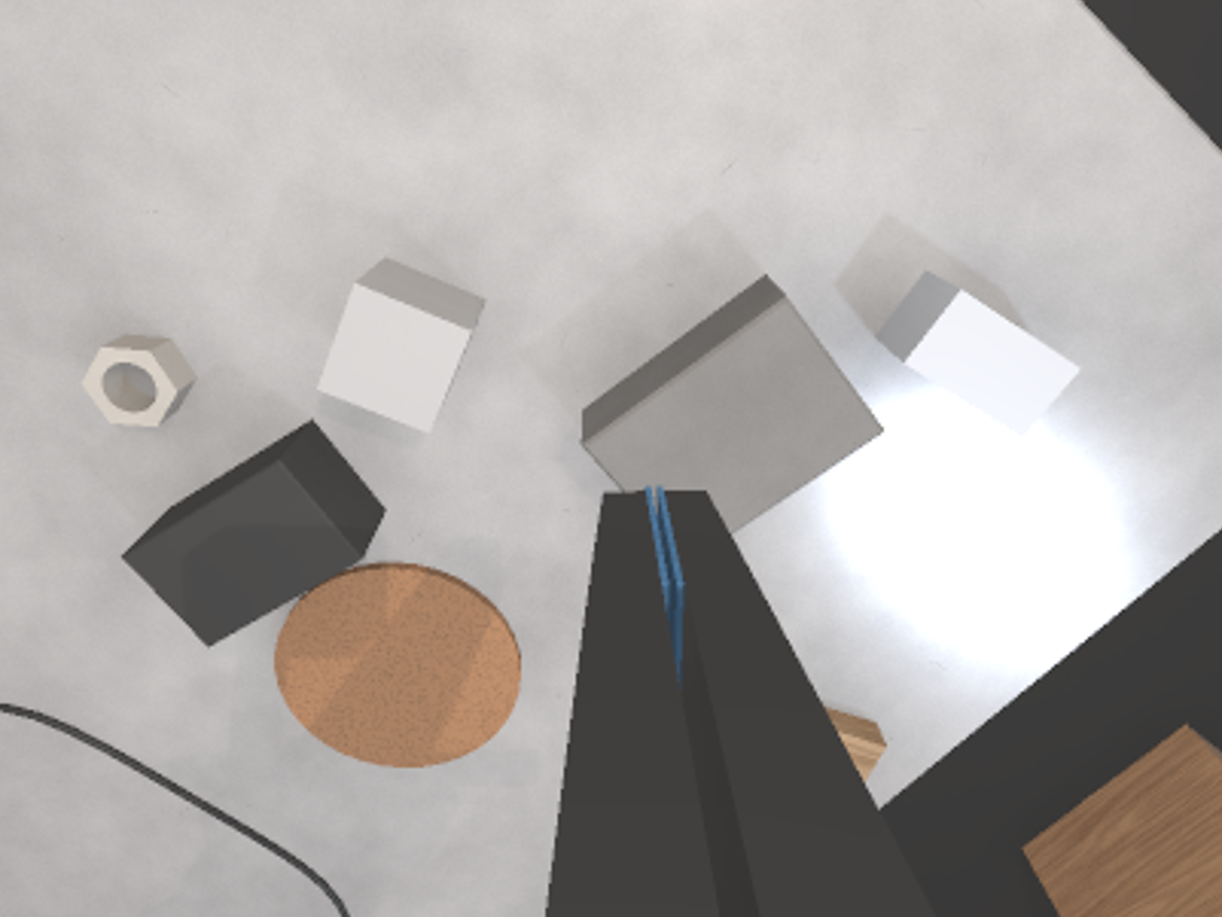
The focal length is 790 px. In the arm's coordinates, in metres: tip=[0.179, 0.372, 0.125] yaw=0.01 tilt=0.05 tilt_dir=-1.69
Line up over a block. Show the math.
Block: at (732, 409)
Going straight down, the gripper lands at: (620, 303)
Error right in the picture ≈ 0.032 m
Error up in the picture ≈ -0.024 m
Picture right, in the arm's axes = (cos(yaw), sin(yaw)) = (cos(0.01), sin(0.01)) = (1.000, 0.010)
Picture up, in the arm's axes = (-sin(yaw), cos(yaw)) = (-0.010, 1.000)
Move = error right × picture right + error up × picture up = 0.032 × (1.000, 0.010) + (-0.024) × (-0.010, 1.000) = (0.032, -0.024) m
Goal = tip + move = (0.179, 0.372) + (0.032, -0.024) = (0.211, 0.348) m
Length of the move = √(0.032² + (-0.024)²) = 0.040 m
Already lined up (within 0.02 m)? 0.040 ≥ 0.02, so no
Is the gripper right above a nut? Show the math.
Nut: at (126, 394)
Going straight down, the gripper lands at: (620, 303)
Error right in the picture ≈ -0.161 m
Error up in the picture ≈ -0.029 m
Picture right, in the arm's axes = (cos(yaw), sin(yaw)) = (cos(0.01), sin(0.01)) = (1.000, 0.010)
Picture up, in the arm's axes = (-sin(yaw), cos(yaw)) = (-0.010, 1.000)
Move = error right × picture right + error up × picture up = -0.161 × (1.000, 0.010) + (-0.029) × (-0.010, 1.000) = (-0.161, -0.031) m
Goal = tip + move = (0.179, 0.372) + (-0.161, -0.031) = (0.018, 0.341) m
Length of the move = √((-0.161)² + (-0.031)²) = 0.164 m
Lined up (within 0.02 m)? 0.164 ≥ 0.02, so no
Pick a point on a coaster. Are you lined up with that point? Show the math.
Coaster: at (397, 665)
Going straight down, the gripper lands at: (620, 303)
Error right in the picture ≈ -0.082 m
Error up in the picture ≈ -0.139 m
Picture right, in the arm's axes = (cos(yaw), sin(yaw)) = (cos(0.01), sin(0.01)) = (1.000, 0.010)
Picture up, in the arm's axes = (-sin(yaw), cos(yaw)) = (-0.010, 1.000)
Move = error right × picture right + error up × picture up = -0.082 × (1.000, 0.010) + (-0.139) × (-0.010, 1.000) = (-0.081, -0.140) m
Goal = tip + move = (0.179, 0.372) + (-0.081, -0.140) = (0.098, 0.232) m
Length of the move = √((-0.081)² + (-0.140)²) = 0.162 m
Lined up (within 0.02 m)? 0.162 ≥ 0.02, so no
